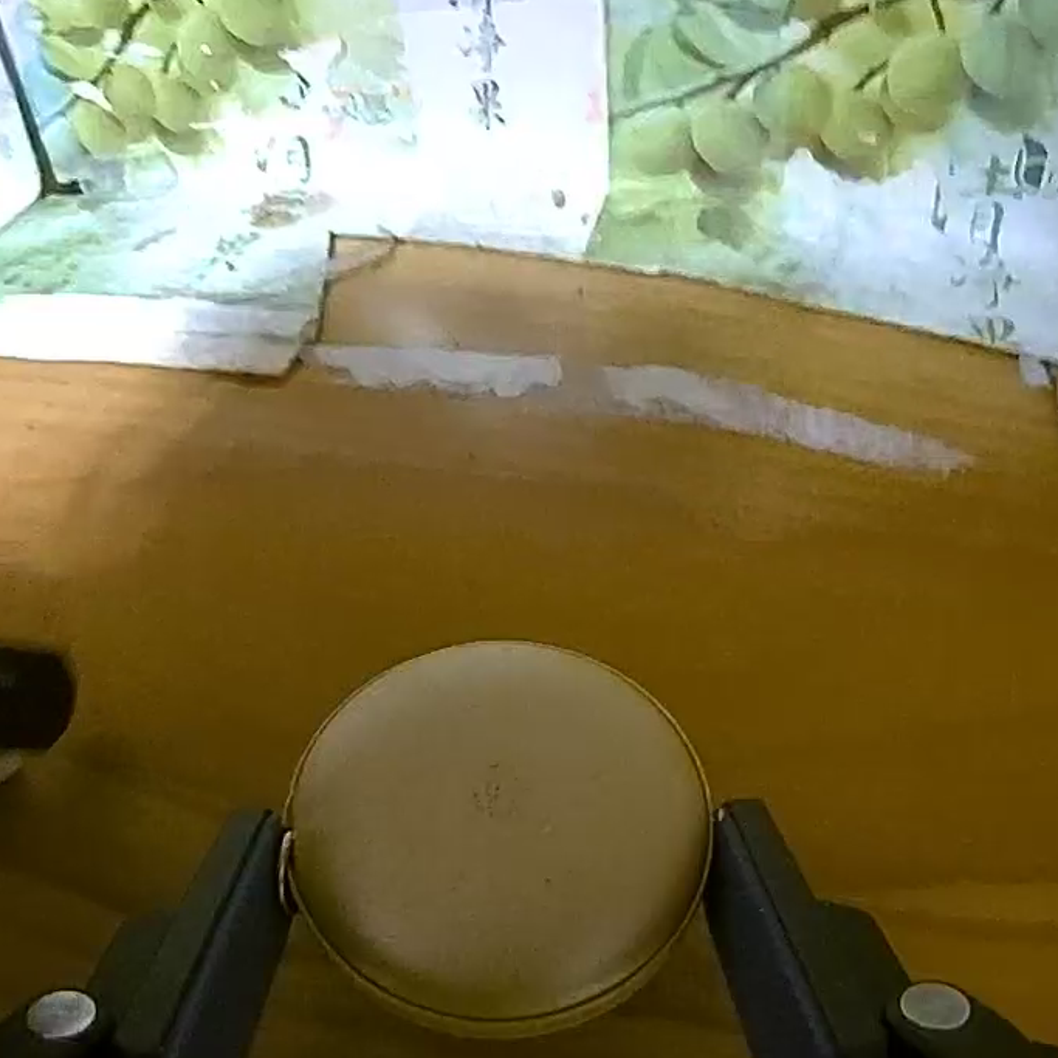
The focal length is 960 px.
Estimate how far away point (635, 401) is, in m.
0.207
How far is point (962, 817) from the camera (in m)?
0.140
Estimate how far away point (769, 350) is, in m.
0.218
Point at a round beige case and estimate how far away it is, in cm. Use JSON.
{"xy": [499, 814], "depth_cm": 10.6}
